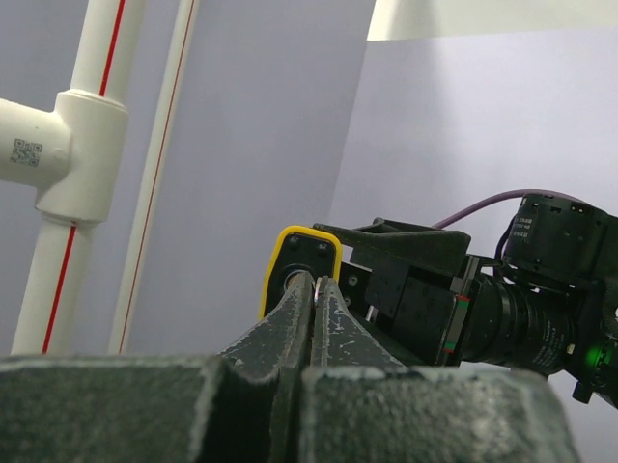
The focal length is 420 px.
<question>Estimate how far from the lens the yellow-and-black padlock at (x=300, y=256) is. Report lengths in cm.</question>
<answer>Approx. 17.8 centimeters</answer>
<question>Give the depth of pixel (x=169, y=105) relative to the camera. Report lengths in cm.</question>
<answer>Approx. 60.1 centimeters</answer>
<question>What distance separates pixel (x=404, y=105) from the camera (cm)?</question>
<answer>Approx. 88.4 centimeters</answer>
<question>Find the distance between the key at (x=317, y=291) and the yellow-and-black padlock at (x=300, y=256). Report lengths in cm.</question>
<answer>Approx. 5.2 centimeters</answer>
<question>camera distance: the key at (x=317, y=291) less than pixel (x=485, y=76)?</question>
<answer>Yes</answer>
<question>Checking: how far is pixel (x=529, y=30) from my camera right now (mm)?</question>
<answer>Approx. 751 millimeters</answer>
